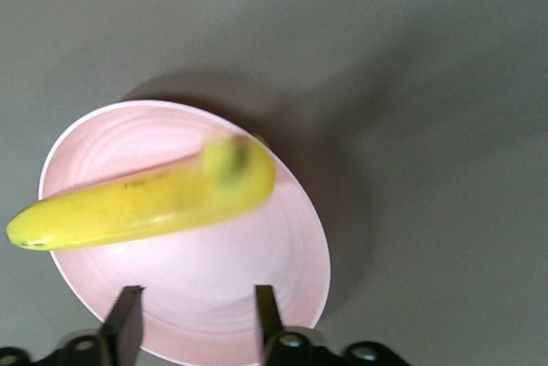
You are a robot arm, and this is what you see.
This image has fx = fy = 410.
- Hey, is the banana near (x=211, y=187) within 0.027 metres of your fingertips right now? (Y/N)
- N
- Hey, is the pink plate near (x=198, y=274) within 0.072 metres of your fingertips right now? (Y/N)
- N
